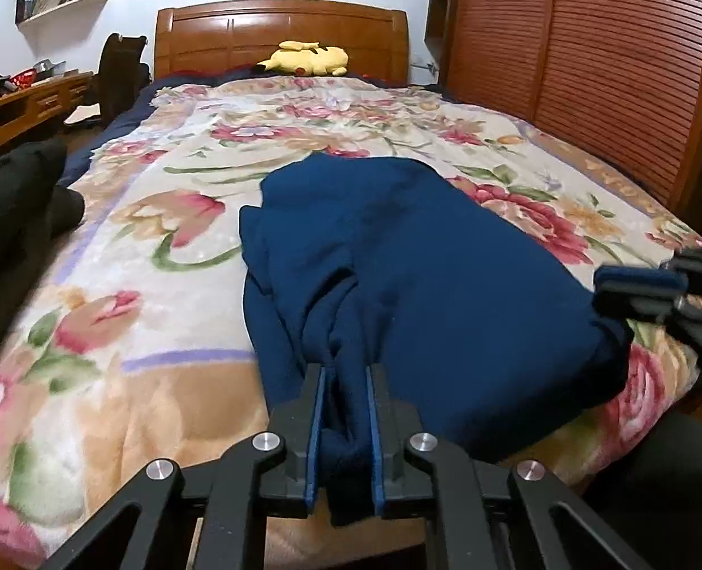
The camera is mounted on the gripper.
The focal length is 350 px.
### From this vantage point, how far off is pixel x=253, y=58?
145.1 centimetres.

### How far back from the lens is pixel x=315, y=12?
142.3 centimetres.

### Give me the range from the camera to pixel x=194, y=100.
111.4 centimetres.

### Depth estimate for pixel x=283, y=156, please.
55.8 centimetres.

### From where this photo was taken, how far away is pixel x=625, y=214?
52.9 centimetres.

